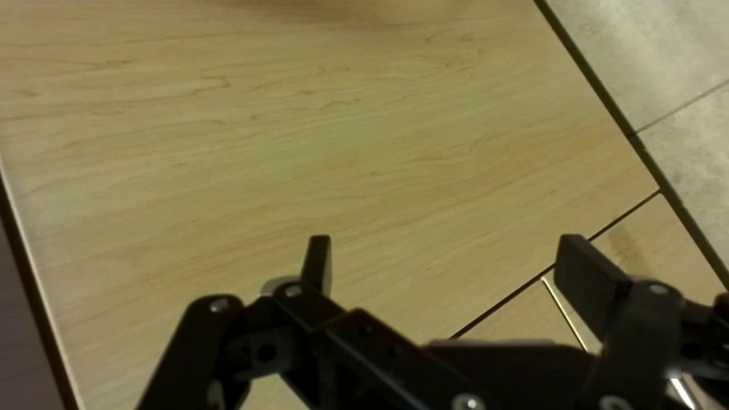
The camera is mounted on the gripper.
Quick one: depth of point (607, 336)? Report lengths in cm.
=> 9.0
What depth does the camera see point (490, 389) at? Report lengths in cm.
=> 8.1
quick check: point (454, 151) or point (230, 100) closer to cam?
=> point (230, 100)
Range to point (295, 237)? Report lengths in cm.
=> 27.6
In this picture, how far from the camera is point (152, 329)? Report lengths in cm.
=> 21.6
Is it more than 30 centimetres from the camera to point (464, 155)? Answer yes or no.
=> yes
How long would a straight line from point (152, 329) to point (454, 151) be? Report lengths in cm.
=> 28.2
